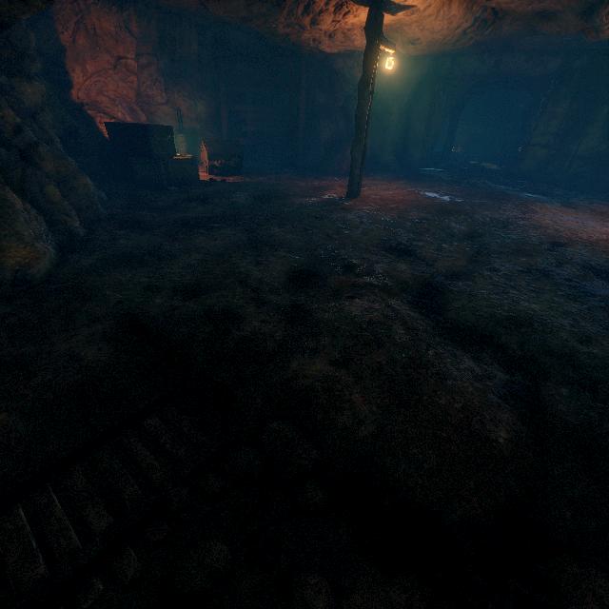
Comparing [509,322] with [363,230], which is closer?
[509,322]

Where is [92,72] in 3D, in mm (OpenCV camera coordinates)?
(-7426, -8127, 10680)

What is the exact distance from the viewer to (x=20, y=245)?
400 centimetres

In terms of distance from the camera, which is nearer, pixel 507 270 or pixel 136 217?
pixel 507 270

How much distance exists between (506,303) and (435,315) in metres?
1.15

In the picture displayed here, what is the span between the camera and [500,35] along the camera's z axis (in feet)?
33.3

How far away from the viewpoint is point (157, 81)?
1257 cm

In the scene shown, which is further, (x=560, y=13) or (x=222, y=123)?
(x=222, y=123)

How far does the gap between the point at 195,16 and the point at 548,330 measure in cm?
1488

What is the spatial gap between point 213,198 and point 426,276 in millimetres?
6373

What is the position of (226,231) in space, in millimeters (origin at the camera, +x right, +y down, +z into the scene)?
(-1635, -1534, 6418)

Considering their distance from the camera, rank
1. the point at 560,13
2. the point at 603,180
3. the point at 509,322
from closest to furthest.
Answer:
the point at 509,322 → the point at 560,13 → the point at 603,180

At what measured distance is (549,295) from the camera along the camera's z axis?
15.3ft

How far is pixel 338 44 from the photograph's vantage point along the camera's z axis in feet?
35.1

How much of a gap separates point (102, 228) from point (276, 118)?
35.4 feet

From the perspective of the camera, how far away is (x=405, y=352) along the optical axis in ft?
10.1

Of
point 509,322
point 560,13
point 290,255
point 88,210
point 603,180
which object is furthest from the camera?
point 603,180

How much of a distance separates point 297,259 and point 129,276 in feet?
8.47

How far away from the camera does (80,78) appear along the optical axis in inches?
409

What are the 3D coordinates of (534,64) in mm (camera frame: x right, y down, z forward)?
(10371, -10843, 13742)

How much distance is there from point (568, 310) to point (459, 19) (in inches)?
404

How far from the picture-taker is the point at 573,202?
36.6 feet

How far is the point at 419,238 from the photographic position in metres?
6.69
